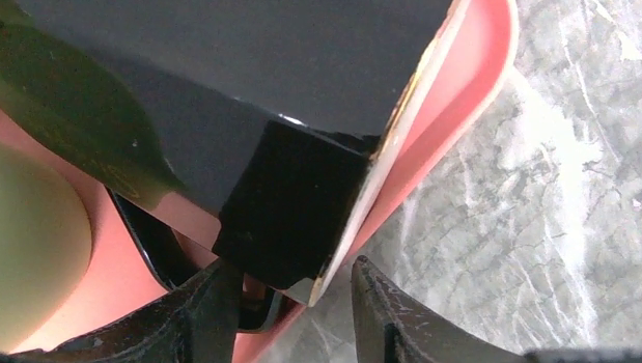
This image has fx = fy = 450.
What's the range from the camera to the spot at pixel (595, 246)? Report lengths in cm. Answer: 14.8 cm.
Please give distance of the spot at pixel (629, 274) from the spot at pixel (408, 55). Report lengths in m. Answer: 0.122 m.
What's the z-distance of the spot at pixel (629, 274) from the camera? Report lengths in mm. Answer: 147 mm.
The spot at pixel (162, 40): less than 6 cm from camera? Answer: No.
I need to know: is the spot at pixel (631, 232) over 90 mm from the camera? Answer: Yes.
